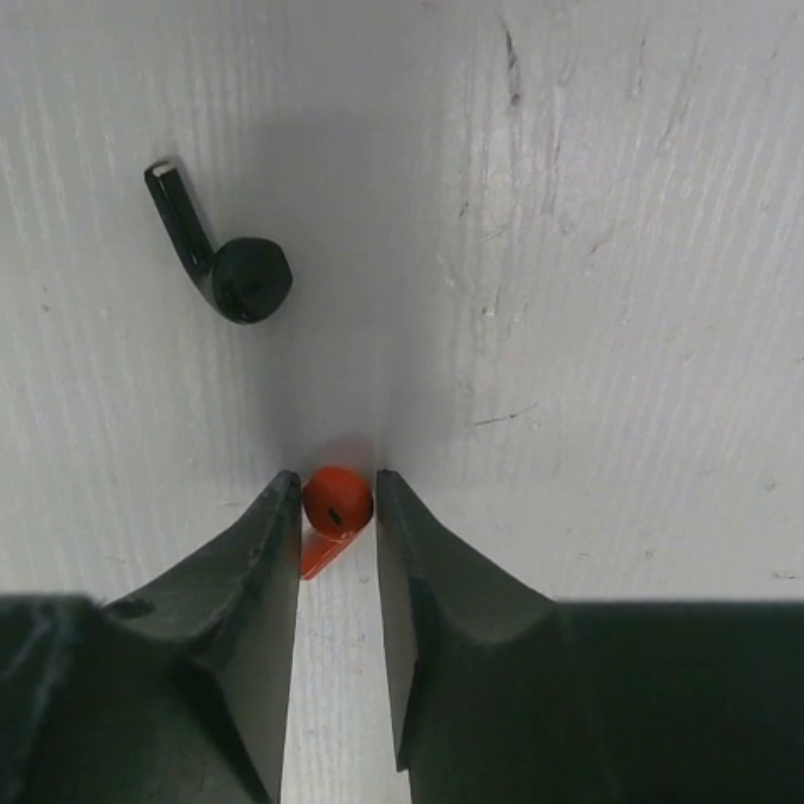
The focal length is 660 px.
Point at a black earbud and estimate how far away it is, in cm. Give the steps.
Pixel: (244, 278)
Opposite edges: (145, 175), (277, 307)
Size in pixels = √((277 - 145)² + (307 - 175)²) = 187 px
Actual size ≈ 3.3 cm
Distance from the camera = focal length × actual size / size in pixels = 660 × 3.3 / 187 = 11.6 cm
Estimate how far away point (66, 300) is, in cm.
13.0
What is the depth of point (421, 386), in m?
0.139
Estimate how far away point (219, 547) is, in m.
0.096
